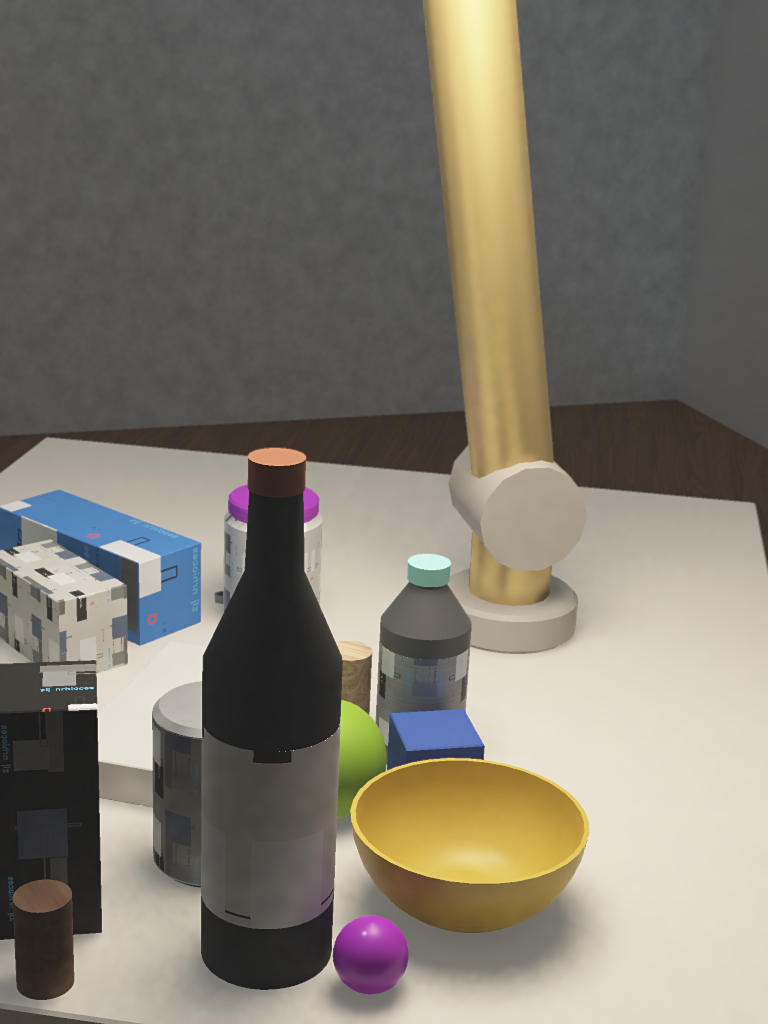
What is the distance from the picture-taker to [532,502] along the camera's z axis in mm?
1263

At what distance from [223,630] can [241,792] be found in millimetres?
88

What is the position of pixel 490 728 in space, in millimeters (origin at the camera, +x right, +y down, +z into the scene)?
(81, 164, 1173)

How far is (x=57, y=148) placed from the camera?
13.988 ft

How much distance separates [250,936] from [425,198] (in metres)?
3.990

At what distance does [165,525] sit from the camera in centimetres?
155.3

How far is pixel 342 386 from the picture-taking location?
15.676ft

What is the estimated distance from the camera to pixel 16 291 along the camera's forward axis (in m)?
4.357

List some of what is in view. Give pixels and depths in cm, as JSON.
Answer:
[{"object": "bottle", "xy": [423, 645], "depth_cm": 107.1}, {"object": "cylinder", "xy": [43, 939], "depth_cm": 83.6}]

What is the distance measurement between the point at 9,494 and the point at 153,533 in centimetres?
35.7

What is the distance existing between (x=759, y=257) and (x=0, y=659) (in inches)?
150.07

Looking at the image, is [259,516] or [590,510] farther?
[590,510]

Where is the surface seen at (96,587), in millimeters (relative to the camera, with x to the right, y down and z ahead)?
(-226, 59, 1217)

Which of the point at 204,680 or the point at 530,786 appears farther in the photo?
the point at 530,786

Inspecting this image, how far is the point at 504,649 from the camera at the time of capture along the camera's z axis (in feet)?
4.250

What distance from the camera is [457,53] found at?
114.7 cm

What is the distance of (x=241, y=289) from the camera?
179.89 inches

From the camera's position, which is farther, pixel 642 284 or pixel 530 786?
pixel 642 284
